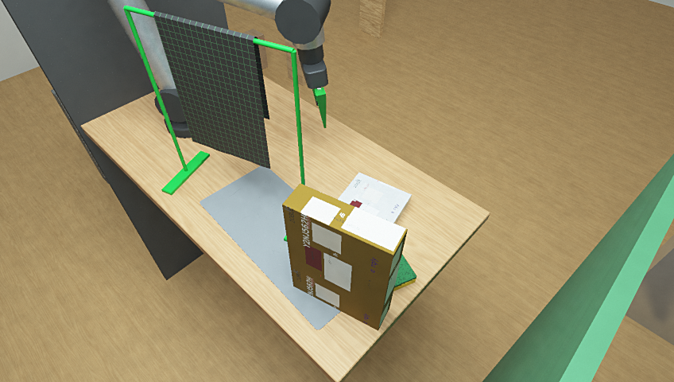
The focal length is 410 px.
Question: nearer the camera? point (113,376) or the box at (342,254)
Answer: The box at (342,254).

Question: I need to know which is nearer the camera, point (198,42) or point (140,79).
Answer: Point (198,42).

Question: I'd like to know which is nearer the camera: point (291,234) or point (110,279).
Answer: Point (291,234).

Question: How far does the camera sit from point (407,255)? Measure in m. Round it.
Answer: 0.93 m.

